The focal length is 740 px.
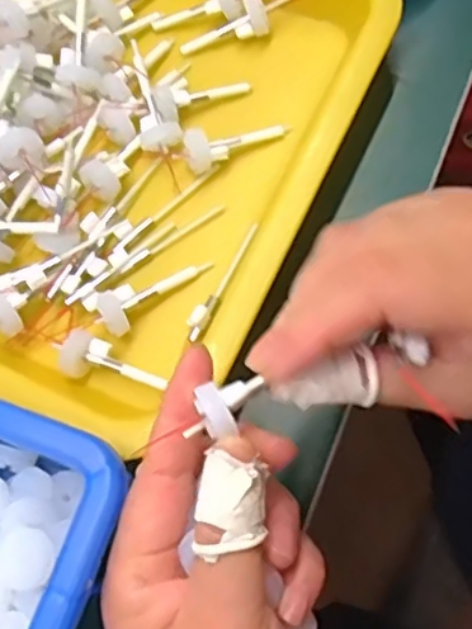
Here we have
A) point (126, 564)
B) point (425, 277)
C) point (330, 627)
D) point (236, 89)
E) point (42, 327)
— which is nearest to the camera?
point (425, 277)

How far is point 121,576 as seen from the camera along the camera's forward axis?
0.803ft

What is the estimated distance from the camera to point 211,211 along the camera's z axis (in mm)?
344

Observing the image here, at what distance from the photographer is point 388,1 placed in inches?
13.30

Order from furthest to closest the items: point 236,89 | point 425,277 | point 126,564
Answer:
point 236,89, point 126,564, point 425,277

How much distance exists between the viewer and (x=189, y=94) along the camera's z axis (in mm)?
356

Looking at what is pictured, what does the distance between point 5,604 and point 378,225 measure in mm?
192

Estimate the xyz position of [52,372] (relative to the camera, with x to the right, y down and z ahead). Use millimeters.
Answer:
(-79, 25, 315)

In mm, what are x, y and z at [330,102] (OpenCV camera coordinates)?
(44, -99, 338)

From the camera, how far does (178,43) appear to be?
0.376 metres

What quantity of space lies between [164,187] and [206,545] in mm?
177

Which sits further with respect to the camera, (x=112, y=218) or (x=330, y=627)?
(x=330, y=627)

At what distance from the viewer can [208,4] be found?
0.370 meters

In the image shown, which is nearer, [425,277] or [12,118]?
[425,277]

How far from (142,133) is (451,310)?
0.649ft

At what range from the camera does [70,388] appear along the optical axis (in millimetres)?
317

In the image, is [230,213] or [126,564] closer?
[126,564]

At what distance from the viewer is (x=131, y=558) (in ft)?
0.805

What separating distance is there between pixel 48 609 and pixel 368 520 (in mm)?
671

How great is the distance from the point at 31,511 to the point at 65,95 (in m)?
0.191

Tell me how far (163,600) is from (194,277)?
5.73 inches

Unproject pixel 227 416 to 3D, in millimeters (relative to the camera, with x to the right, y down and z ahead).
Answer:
(-3, 33, 238)

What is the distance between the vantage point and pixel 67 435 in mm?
260
